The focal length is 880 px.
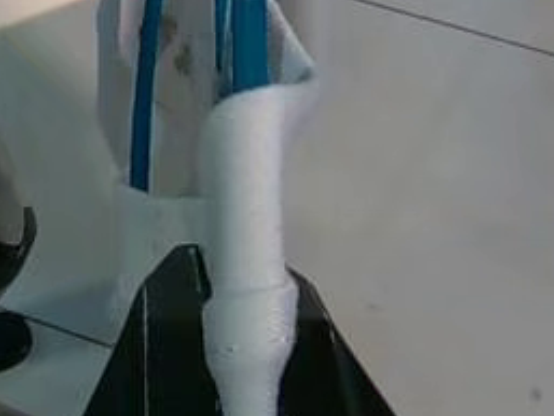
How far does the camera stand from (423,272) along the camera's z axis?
3.301 ft

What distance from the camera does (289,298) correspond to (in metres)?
0.077

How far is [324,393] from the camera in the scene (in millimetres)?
79

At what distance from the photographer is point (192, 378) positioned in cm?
7.7

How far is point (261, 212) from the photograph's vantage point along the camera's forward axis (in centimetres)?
7.6

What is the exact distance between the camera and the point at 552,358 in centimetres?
100.2

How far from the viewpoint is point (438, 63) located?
3.602 ft
